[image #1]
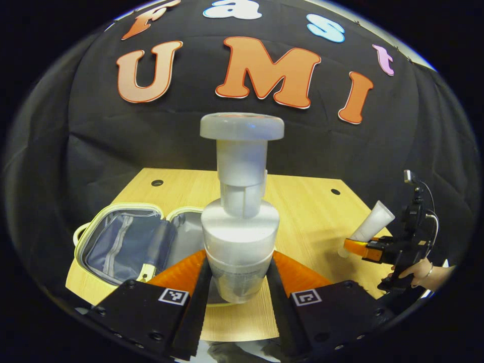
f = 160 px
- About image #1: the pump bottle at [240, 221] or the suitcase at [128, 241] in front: The pump bottle
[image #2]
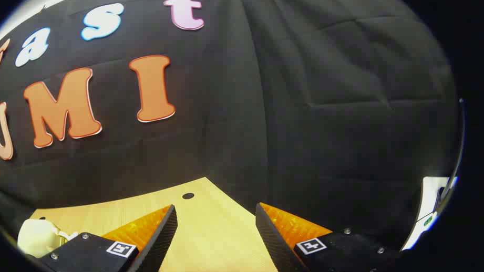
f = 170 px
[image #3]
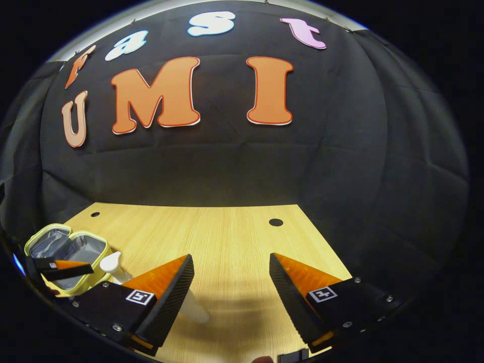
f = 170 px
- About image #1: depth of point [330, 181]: 849 millimeters
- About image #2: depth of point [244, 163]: 783 millimeters
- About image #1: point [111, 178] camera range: 715 millimeters
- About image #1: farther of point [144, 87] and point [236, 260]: Point [144, 87]
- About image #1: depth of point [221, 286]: 116 millimeters
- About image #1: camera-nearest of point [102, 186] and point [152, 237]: Point [152, 237]
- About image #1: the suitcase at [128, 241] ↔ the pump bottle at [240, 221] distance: 441 millimeters
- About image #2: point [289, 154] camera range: 685 millimeters
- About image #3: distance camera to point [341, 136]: 524 millimeters
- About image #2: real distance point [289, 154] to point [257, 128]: 180 millimeters
